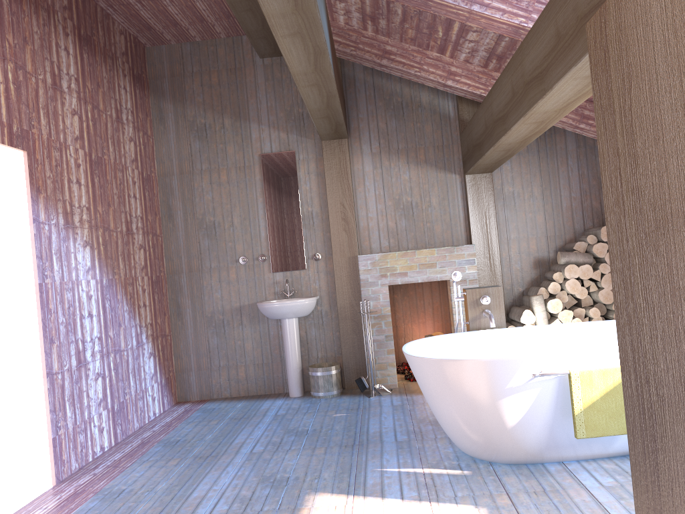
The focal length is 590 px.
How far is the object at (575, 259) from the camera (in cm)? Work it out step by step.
Opposite edges: (556, 257), (594, 260)
Actual size ≈ 34.6 cm
Size in pixels = √((594 - 556)² + (260 - 257)²) = 38 px
Depth = focal length × actual size / size in pixels = 590 × 34.6 / 38 = 537.2 cm
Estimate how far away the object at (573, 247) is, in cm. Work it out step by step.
Opposite edges: (562, 247), (586, 250)
Actual size ≈ 23.0 cm
Size in pixels = √((586 - 562)² + (250 - 247)²) = 24 px
Depth = focal length × actual size / size in pixels = 590 × 23.0 / 24 = 565.4 cm
